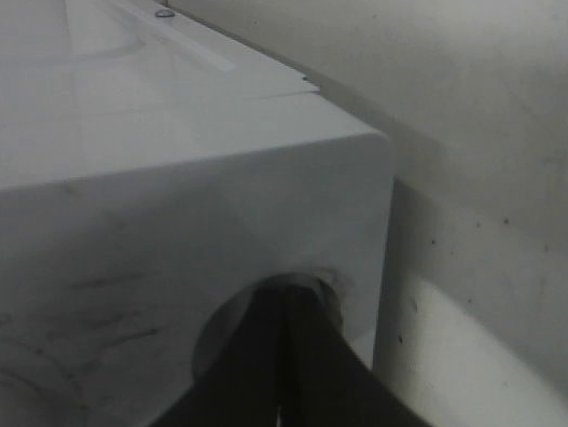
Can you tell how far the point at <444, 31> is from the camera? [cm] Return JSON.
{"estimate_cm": 12.1}
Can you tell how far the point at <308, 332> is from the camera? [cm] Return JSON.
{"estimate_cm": 9.6}
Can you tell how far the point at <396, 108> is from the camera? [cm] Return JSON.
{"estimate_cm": 14.1}
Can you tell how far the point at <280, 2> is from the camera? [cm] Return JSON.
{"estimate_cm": 19.2}
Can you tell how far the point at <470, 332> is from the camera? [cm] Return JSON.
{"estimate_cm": 13.1}
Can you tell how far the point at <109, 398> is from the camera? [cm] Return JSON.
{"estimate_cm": 10.2}
